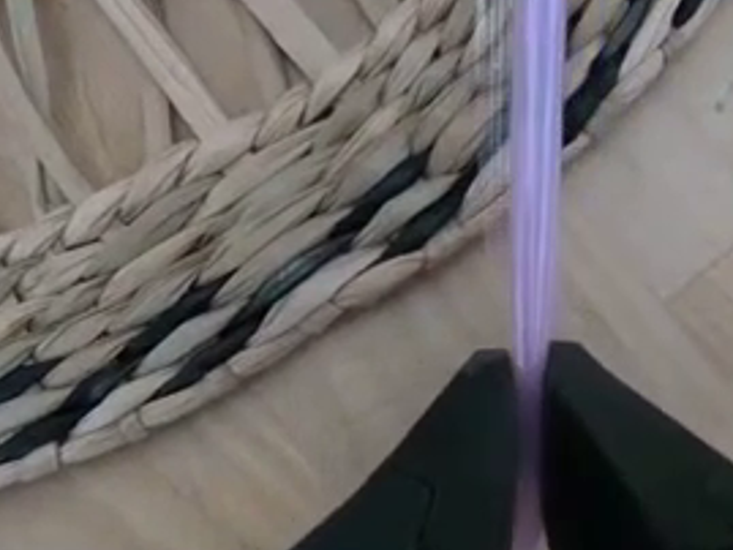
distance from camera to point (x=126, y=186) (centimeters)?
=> Close to 11.6 centimeters.
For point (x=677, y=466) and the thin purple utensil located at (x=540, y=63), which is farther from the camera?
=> The thin purple utensil located at (x=540, y=63), I'd say.
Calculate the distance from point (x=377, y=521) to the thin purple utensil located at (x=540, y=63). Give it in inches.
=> Approximately 2.7 inches.
